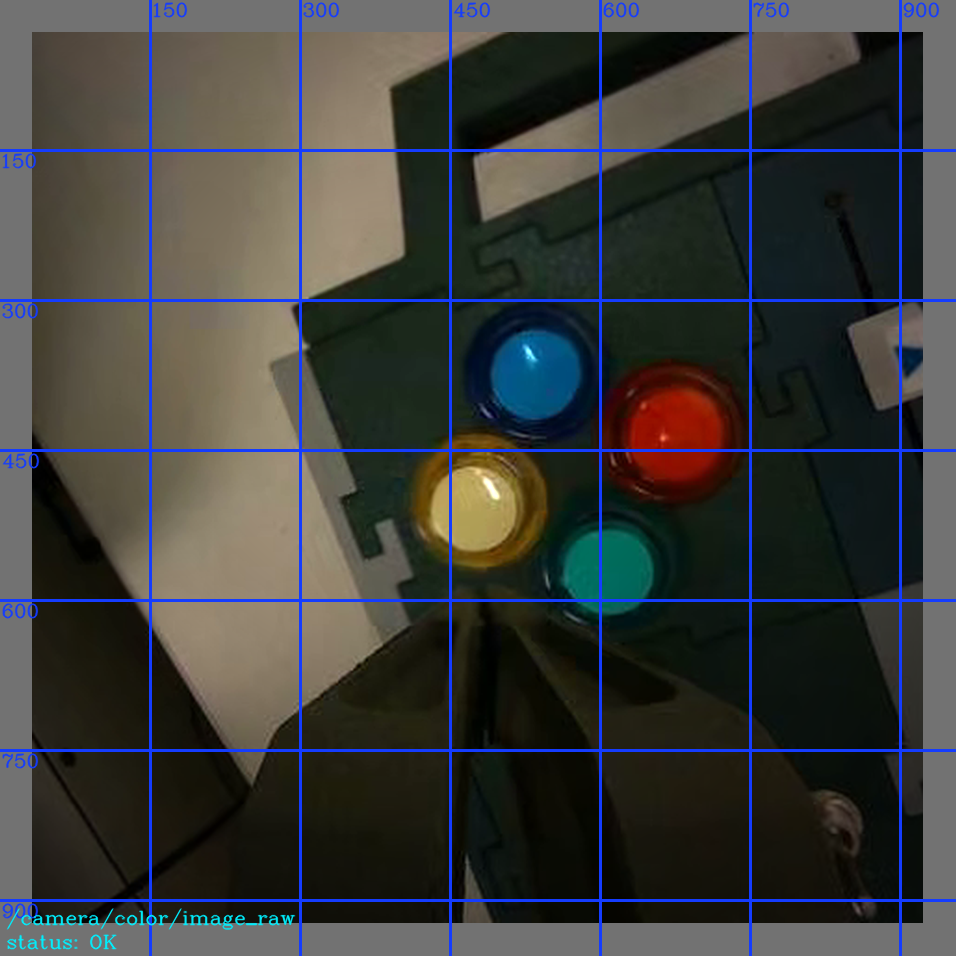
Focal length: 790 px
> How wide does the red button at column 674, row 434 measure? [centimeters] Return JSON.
{"result_cm": 3.2}
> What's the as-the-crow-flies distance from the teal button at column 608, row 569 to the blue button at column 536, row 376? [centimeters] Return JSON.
{"result_cm": 4.8}
